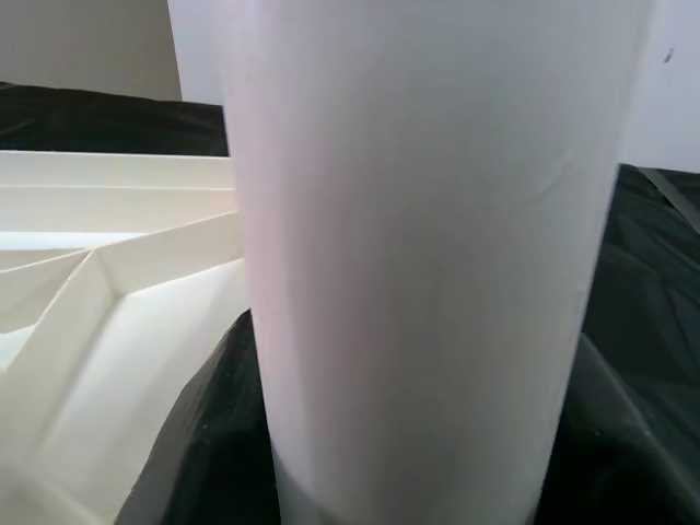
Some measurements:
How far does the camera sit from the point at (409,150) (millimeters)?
That's 47 millimeters.
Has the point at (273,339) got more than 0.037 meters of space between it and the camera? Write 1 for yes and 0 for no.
1
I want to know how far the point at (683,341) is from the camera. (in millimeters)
Depth: 307 millimeters.
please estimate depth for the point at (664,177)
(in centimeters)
The camera is 46.5 centimeters from the point at (664,177).
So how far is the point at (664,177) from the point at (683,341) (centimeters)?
I get 23.6 centimeters.
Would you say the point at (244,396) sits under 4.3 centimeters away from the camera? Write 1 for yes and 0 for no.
0
